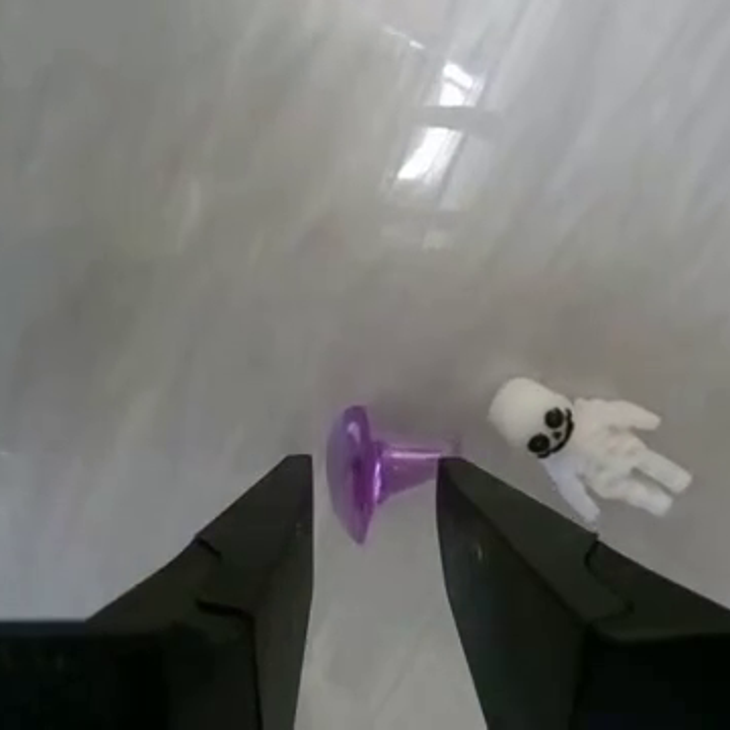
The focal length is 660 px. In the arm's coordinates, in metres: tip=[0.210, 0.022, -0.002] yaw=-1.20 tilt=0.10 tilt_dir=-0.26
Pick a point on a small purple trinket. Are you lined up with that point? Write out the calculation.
Small purple trinket: pixel (378, 467)
Spot straight below the gripper: (374, 475)
Gap right in the picture: about 0.001 m
Gap up in the picture: about 0.002 m
Picture right, in the arm's axes = (cos(yaw), sin(yaw)) = (cos(-1.20), sin(-1.20)) = (0.362, -0.932)
Picture up, in the arm's axes = (-sin(yaw), cos(yaw)) = (0.932, 0.362)
Move = gap right * picture right + gap up * picture up = 0.001 * (0.362, -0.932) + 0.002 * (0.932, 0.362) = (0.002, 0.000) m
New position = tip + move = (0.210, 0.022) + (0.002, 0.000) = (0.212, 0.022) m
Length of the move = sqrt(0.002^2 + 0.000^2) = 0.002 m
Lined up (within 0.02 m)? 0.002 < 0.02, so yes
